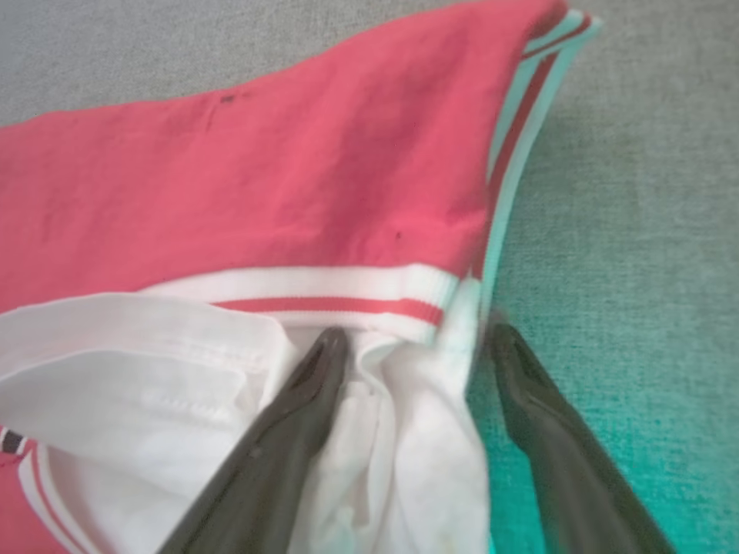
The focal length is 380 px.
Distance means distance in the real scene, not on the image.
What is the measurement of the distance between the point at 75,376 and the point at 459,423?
0.105 meters

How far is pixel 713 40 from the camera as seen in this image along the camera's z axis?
0.096m

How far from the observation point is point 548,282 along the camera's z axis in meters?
0.093

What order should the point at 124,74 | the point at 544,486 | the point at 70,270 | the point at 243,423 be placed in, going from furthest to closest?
the point at 124,74 → the point at 70,270 → the point at 243,423 → the point at 544,486

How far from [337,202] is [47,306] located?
0.090 m

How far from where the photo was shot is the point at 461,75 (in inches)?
3.36

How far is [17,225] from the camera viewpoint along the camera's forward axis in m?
0.145

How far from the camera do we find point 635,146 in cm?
9.5

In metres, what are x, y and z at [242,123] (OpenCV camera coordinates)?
(-0.039, -0.047, 0.125)

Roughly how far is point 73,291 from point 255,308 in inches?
2.71

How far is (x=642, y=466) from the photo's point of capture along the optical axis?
76 millimetres

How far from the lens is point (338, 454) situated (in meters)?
0.079

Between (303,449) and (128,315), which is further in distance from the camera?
(128,315)

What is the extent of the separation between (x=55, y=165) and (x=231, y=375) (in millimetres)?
112

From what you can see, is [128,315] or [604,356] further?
[128,315]

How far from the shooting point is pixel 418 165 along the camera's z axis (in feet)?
0.305

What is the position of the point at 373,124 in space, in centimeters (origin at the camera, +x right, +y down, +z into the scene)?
(0.1, -3.7, 9.5)

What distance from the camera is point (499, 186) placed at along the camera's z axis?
93 mm

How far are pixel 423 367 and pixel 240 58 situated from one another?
13.3 centimetres

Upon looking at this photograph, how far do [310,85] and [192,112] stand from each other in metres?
0.047

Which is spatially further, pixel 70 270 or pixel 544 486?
pixel 70 270

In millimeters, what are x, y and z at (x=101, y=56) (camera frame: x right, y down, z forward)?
(-116, -96, 180)

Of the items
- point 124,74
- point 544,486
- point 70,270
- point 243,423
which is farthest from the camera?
point 124,74
